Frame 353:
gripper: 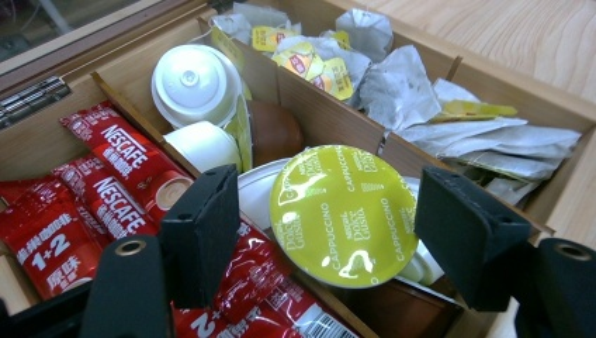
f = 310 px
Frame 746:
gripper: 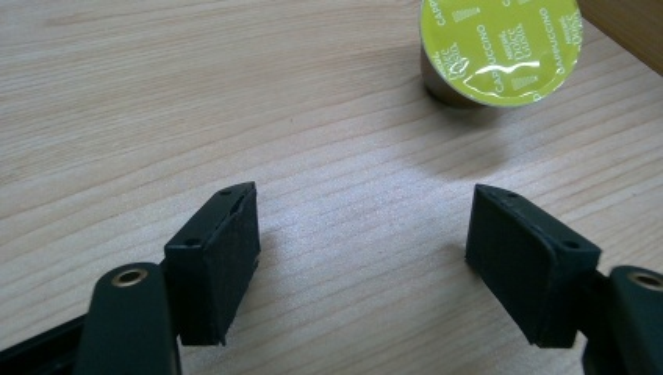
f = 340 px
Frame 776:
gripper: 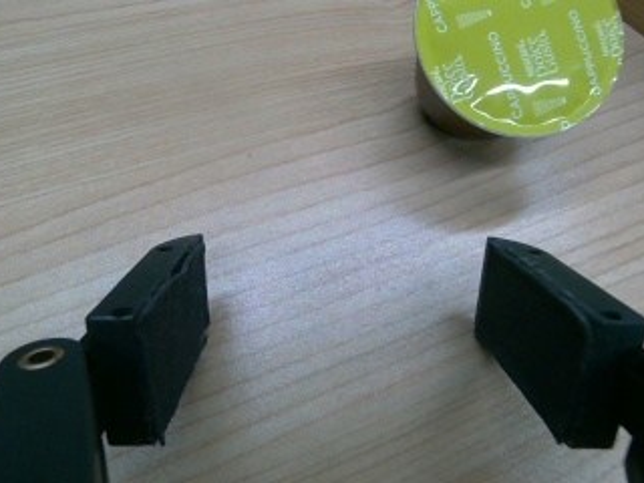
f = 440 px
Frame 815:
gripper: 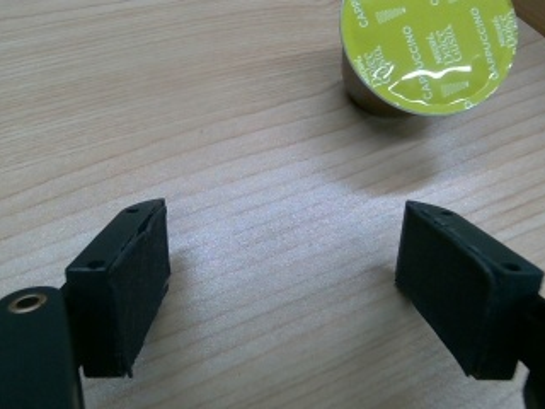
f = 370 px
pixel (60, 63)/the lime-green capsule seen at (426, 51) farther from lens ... Pixel (60, 63).
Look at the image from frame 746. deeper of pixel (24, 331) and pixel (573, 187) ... Pixel (573, 187).
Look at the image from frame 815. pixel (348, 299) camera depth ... 11 cm.
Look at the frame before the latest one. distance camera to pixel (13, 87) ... 14 cm.
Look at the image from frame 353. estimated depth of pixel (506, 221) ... 6 cm.
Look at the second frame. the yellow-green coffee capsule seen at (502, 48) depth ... 11 cm.
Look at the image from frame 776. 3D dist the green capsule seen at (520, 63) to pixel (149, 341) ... 11 cm.
